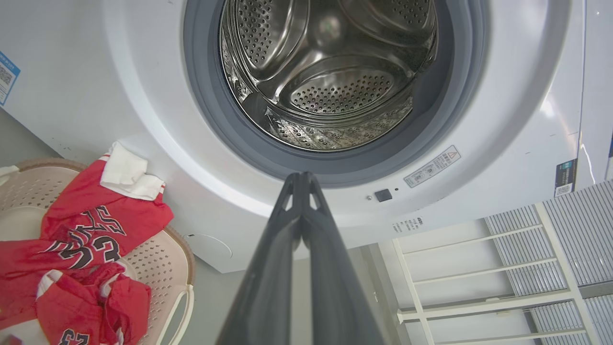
The basket at pixel 179,249 closer than 300 millimeters to the lens? Yes or no?
No
Is the clothes at pixel 96,225 located more distant from the camera compared to the drum at pixel 330,72? Yes or no?
No
Which object lies further away from the lens, the spot at 217,119 or the spot at 302,152?
The spot at 302,152
Under 1000 millimeters from the camera, the spot at 209,226? Yes or no?
Yes
what depth is the spot at 93,102 at
(in mm)
319 millimeters
What depth would a depth sensor at the camera report for the spot at 557,49? (in mm)
217 millimeters
